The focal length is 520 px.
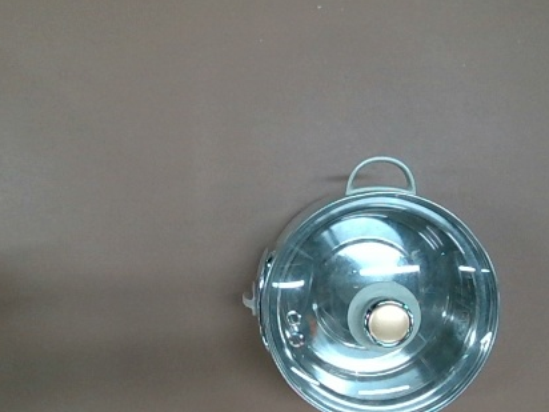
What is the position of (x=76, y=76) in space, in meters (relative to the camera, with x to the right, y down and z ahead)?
(-0.243, -0.158, 0.662)

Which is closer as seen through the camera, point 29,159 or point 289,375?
point 289,375

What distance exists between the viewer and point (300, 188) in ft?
2.13

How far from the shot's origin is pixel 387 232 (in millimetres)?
604

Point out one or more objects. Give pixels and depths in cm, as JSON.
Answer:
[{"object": "pot", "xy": [377, 320], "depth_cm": 46.9}]

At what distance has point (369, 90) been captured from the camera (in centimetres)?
64.6

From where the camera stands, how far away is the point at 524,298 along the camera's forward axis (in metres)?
0.63

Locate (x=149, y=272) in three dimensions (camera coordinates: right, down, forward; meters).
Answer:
(-0.157, 0.085, 0.656)

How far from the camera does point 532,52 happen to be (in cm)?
63.7

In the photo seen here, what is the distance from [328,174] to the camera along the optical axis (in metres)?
0.65

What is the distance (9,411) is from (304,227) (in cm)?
46.6

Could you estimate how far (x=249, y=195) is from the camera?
0.65 m

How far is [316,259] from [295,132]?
16.4 centimetres

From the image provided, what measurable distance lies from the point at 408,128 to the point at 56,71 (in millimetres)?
440

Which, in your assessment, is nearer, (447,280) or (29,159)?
(447,280)

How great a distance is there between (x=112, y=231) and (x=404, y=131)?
386 millimetres

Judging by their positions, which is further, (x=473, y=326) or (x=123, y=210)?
(x=123, y=210)

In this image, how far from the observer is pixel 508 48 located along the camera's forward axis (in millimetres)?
638
